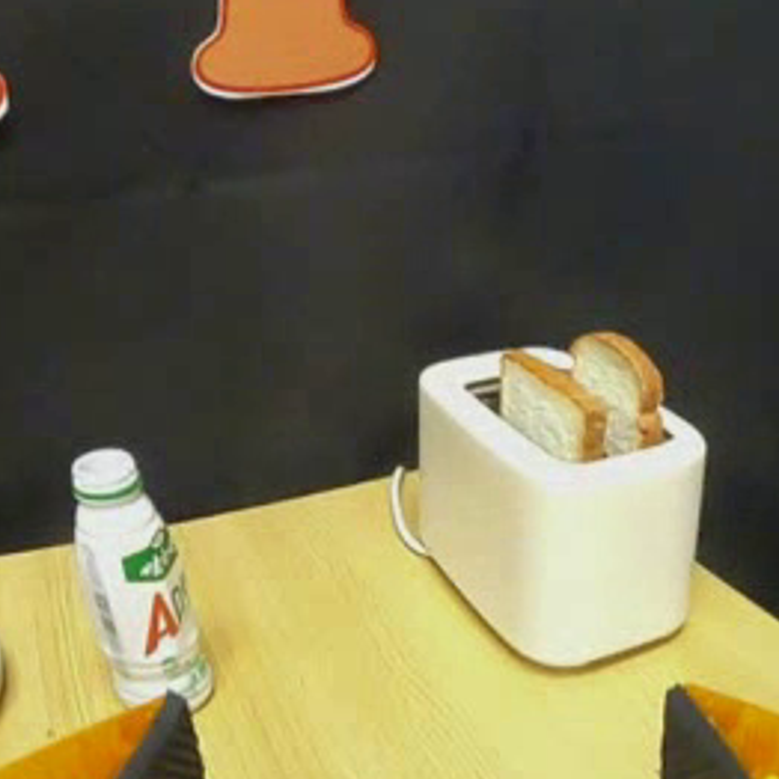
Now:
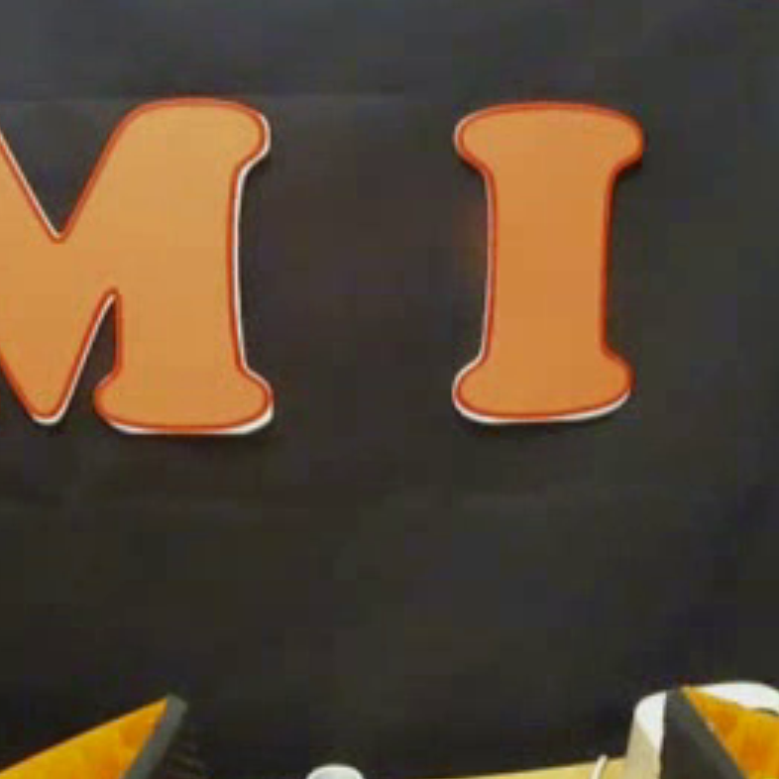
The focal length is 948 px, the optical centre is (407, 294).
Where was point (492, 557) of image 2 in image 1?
[246, 253]
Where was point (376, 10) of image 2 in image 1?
out of view
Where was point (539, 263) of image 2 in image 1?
out of view
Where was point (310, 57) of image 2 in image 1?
out of view
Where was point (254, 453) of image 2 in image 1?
out of view
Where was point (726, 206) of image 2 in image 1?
out of view
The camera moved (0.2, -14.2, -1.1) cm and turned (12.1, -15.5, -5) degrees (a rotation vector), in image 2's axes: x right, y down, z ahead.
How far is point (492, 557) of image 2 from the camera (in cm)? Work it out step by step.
In image 1: (246, 253)
Lens distortion: too large to triangulate
Depth by eye ≈ 84.1 cm
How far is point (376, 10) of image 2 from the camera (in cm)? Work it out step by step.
In image 1: out of view, so can't triangulate
Depth by eye ≈ 79.3 cm
